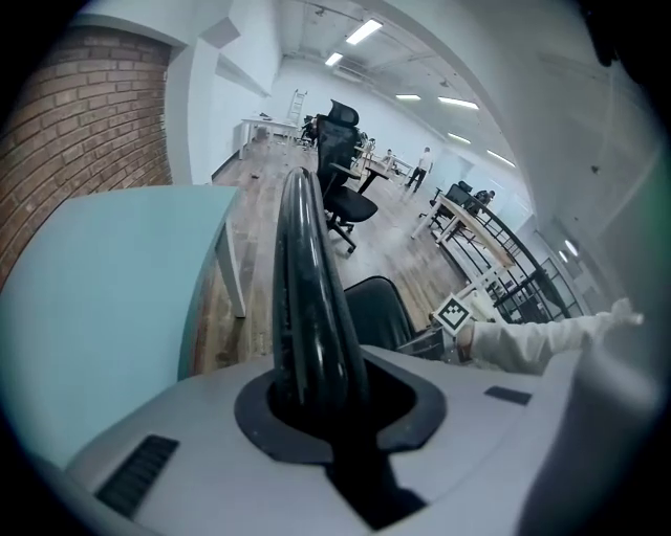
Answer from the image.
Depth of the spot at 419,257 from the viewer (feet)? Roughly 6.8 feet
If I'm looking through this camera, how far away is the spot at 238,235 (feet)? Roughly 4.3 feet
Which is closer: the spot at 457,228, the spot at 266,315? The spot at 266,315
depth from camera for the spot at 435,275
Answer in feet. Roughly 6.2 feet
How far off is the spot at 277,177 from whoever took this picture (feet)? Roughly 7.7 feet
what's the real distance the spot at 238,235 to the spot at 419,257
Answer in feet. Roughly 7.3 feet
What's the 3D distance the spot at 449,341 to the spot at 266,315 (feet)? Roughly 3.3 feet
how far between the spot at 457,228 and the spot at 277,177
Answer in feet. Roughly 10.8 feet
